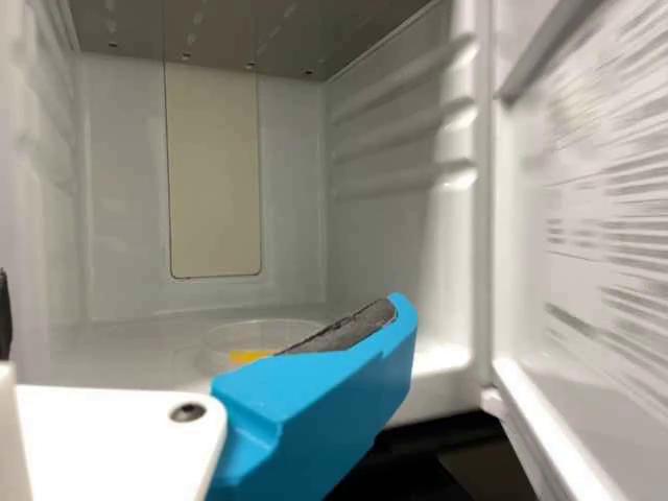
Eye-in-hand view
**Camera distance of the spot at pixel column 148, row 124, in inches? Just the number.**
19.1

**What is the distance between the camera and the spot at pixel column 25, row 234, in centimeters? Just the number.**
23.2

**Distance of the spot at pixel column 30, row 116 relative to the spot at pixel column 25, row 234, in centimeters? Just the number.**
6.5

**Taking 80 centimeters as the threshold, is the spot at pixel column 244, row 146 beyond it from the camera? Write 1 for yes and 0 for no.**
0

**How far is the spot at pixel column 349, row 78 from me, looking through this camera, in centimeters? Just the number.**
49.9

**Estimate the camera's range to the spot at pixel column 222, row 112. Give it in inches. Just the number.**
19.9

